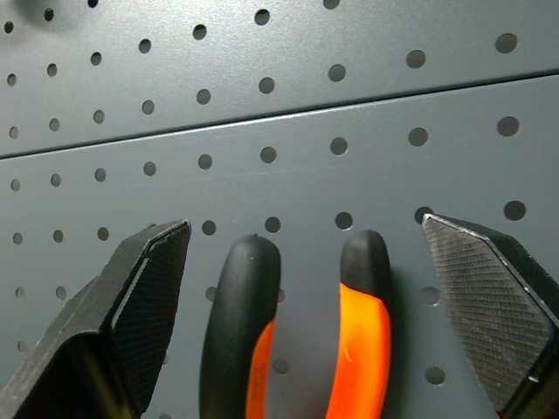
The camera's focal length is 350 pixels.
Which one is deeper in the image, point (144, 324) or point (378, 229)?
Answer: Farther: point (378, 229)
Has point (119, 163) got more than 41 centimetres of space between it and the camera? (yes/no)
Answer: no
Tell me the distance from the viewpoint to point (25, 19). (in centimeters)
Answer: Around 19.0 centimetres.
distance camera point (433, 224)
(in centimeters)
Answer: I'd estimate 9.6 centimetres.
Estimate how far from the lens point (280, 52) is. (in centimeters)
Answer: Estimated at 14.7 centimetres.
Say the depth of point (111, 86). (in centimeters)
Answer: 17.3 centimetres, roughly.
Find the distance between point (111, 86) and point (119, 163). (in centimeters)
Answer: The distance is about 4.0 centimetres.
I need the actual distance from point (433, 224) to point (378, 229), not the on-screen one. (in centimeters)
Answer: Best guess: 3.8 centimetres.
